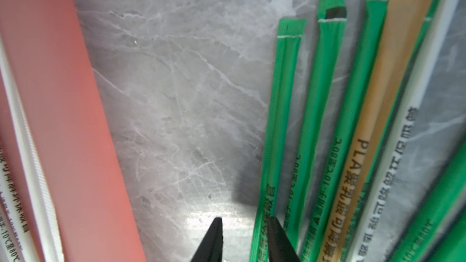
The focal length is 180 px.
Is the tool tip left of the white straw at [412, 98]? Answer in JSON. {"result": true}
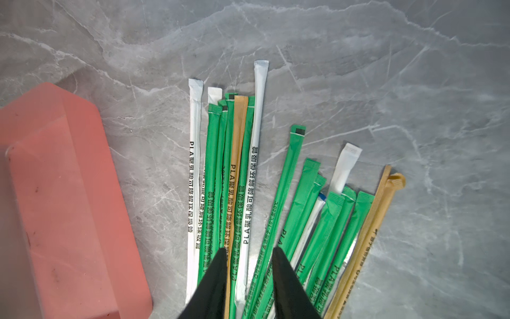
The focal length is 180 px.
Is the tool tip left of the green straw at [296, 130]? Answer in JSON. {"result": true}
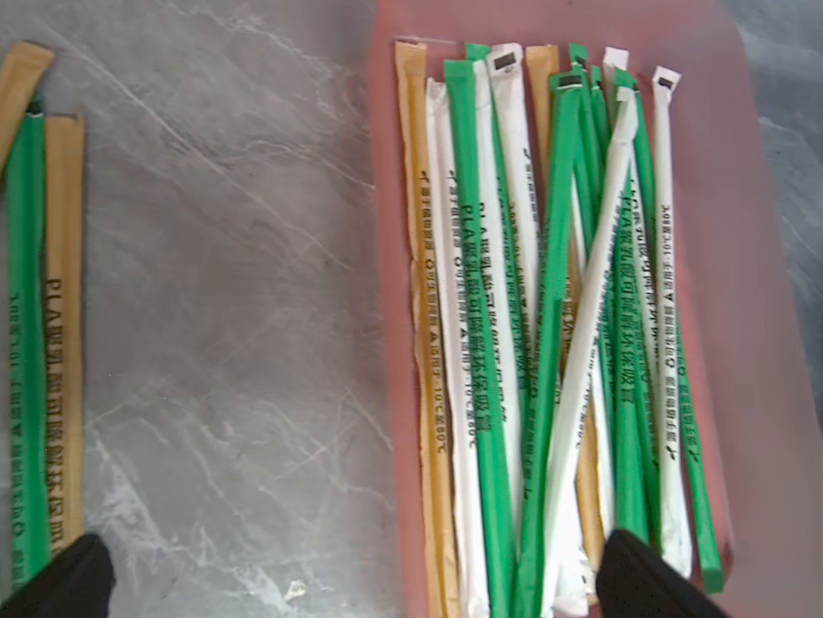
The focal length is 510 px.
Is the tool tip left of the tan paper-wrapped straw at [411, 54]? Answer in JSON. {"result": true}
